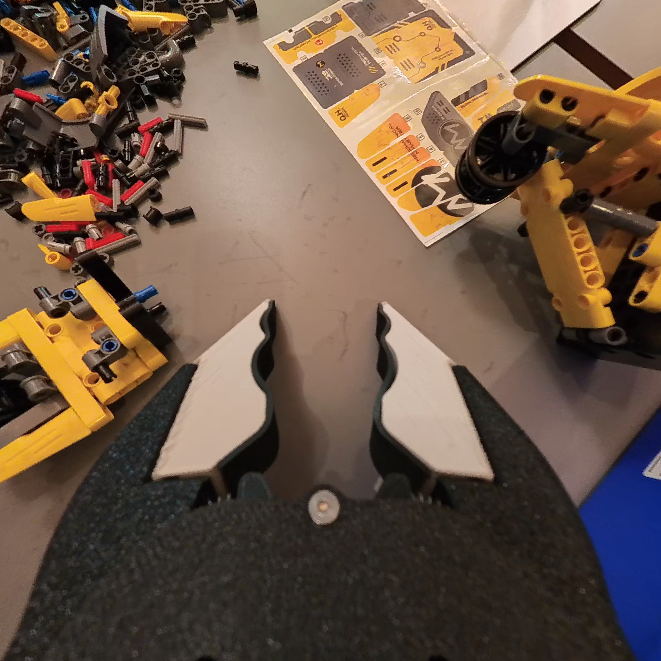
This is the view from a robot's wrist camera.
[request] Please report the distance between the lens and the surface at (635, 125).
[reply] 0.092 m
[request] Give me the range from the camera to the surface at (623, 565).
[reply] 0.097 m
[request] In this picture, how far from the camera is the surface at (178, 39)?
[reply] 0.190 m
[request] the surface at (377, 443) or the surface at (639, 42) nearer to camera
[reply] the surface at (377, 443)
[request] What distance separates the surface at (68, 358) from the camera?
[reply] 0.129 m
